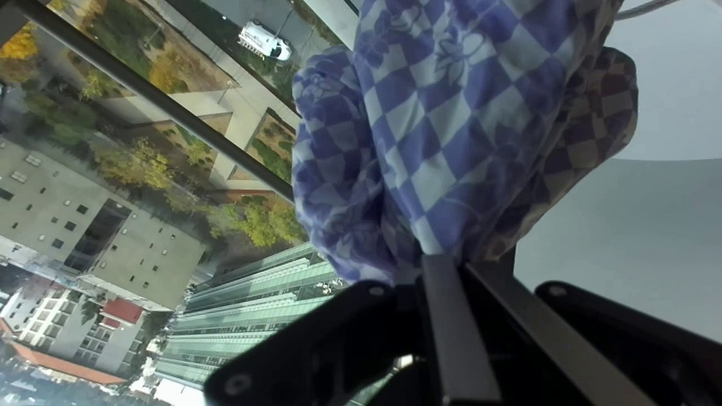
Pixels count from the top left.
As seen in the photo, which lies farther from the camera: pixel (457,133) or pixel (645,272)?
The more distant is pixel (645,272).
From this vantage point, how far off is pixel (458,217)?
0.139 m.
Estimate how far from the lens pixel (438,286) is.
Approximately 0.120 m.
Between pixel (457,133) and pixel (458,217), how far is it?
Estimated: 0.029 m.
what depth is pixel (621,285) at
About 1.157 m from the camera.
